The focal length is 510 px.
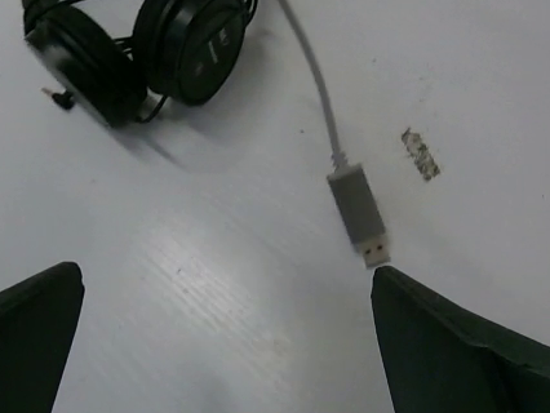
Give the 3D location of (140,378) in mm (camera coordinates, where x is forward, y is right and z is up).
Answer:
(238, -65, -83)

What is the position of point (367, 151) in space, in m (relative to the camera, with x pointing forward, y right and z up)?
(0.272, 0.048, 0.029)

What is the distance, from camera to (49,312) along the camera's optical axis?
0.122 m

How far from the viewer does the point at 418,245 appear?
0.247m

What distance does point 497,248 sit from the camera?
24.2 centimetres

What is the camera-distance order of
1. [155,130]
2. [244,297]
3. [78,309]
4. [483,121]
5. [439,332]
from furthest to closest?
[155,130]
[483,121]
[244,297]
[78,309]
[439,332]

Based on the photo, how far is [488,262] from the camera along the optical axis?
23.9 centimetres

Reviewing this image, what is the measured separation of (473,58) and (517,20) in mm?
36

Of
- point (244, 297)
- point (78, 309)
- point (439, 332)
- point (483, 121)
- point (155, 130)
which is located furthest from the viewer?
point (155, 130)

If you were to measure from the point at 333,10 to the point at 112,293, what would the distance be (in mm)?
212

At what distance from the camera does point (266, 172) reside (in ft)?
0.901

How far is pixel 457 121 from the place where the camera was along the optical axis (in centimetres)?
27.1

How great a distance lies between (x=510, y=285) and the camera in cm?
23.4

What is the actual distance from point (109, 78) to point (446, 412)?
0.226m

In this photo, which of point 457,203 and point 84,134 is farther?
point 84,134

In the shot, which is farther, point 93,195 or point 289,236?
point 93,195

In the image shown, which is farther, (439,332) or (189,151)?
(189,151)

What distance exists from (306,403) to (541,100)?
19.4 centimetres

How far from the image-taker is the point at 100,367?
243mm

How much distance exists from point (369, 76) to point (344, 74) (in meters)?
0.015

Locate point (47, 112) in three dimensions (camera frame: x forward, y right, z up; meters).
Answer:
(0.313, -0.145, 0.059)

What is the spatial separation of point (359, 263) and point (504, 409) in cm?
17.2

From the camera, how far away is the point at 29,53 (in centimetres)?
33.6
